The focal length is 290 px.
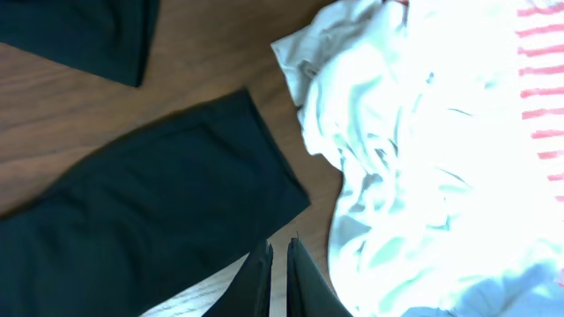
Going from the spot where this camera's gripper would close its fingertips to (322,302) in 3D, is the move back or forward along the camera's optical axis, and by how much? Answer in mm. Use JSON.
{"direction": "back", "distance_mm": 37}

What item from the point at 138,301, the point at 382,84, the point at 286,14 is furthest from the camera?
the point at 286,14

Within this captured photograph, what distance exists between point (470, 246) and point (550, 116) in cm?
14.4

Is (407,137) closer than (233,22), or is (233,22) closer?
(407,137)

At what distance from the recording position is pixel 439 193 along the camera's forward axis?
0.844 ft

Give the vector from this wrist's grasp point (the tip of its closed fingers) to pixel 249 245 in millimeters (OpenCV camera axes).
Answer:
(-27, 46, 168)

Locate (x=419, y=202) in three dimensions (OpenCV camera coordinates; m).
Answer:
(0.125, 0.041, 0.253)

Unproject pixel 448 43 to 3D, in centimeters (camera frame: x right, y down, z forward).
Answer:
(13.9, -9.4, 23.3)

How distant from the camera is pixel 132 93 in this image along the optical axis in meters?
0.251

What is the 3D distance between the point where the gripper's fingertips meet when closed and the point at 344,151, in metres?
0.164

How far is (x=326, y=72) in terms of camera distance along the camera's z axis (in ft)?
0.729

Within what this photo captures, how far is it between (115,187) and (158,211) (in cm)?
4.1

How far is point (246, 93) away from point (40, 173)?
18.8 cm

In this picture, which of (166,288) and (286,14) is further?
(286,14)

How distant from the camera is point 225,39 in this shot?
0.866 feet

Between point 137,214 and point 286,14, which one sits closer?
point 137,214

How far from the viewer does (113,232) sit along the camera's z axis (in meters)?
0.246

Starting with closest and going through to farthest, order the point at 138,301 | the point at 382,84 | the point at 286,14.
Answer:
the point at 382,84 < the point at 138,301 < the point at 286,14

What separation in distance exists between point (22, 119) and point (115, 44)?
3.91 inches

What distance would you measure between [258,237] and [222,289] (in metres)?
0.056

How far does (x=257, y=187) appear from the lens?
10.43 inches

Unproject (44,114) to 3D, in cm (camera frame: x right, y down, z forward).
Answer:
(-19.9, -3.6, 24.0)

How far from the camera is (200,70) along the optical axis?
26.0 cm

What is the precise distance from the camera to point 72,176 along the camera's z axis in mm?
242

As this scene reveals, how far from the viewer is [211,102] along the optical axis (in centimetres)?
26.1

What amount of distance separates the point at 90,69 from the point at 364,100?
0.234 meters

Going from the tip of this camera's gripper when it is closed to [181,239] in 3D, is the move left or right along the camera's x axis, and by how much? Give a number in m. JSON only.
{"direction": "left", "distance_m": 0.087}
